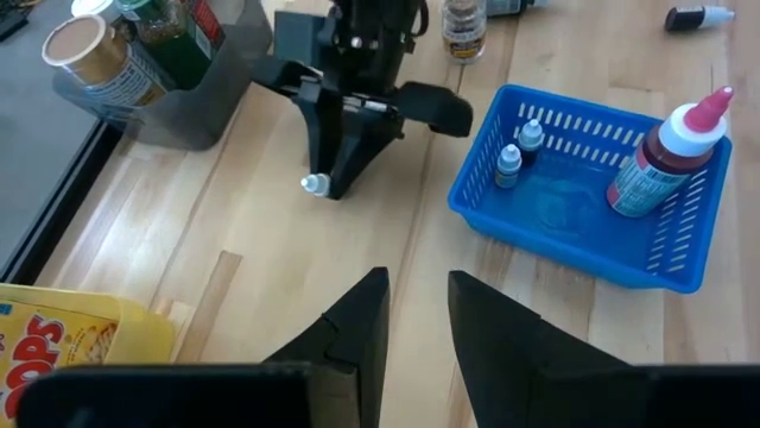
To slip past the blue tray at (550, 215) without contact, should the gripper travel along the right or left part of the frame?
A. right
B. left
B
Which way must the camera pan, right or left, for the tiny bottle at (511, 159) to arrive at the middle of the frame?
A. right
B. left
A
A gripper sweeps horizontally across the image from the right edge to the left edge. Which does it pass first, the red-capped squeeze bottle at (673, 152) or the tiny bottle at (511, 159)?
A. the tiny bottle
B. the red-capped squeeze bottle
B
